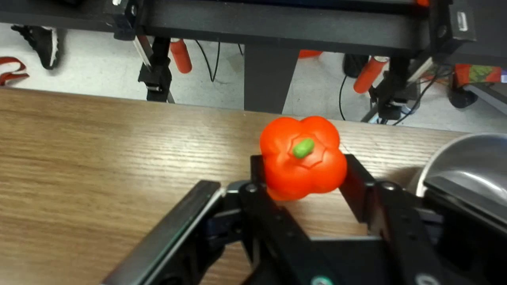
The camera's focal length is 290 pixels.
Query: For my lab report, what is the width of the pepper at column 305, row 161? Use a full sentence.
Result: The pepper at column 305, row 161 is approximately 41 mm in width.
Query: Range to the pepper at column 305, row 161? Use a full sentence.
Result: The distance between the lens and the pepper at column 305, row 161 is 150 mm.
